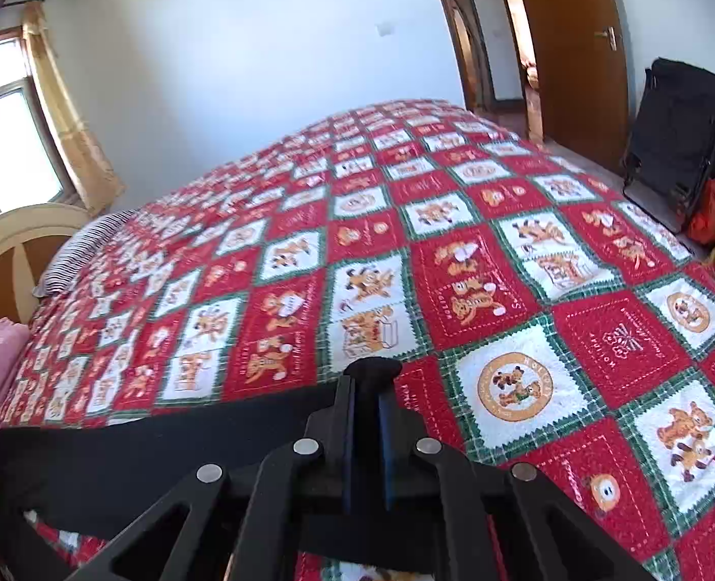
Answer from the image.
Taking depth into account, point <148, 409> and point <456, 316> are 331 millimeters apart.
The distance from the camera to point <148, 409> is 269 millimeters.
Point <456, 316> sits 254 millimeters from the camera.
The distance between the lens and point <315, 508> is 60 millimeters.
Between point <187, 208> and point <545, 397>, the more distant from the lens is point <187, 208>.
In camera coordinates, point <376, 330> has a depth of 272 millimeters.
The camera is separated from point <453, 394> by 202 millimeters.
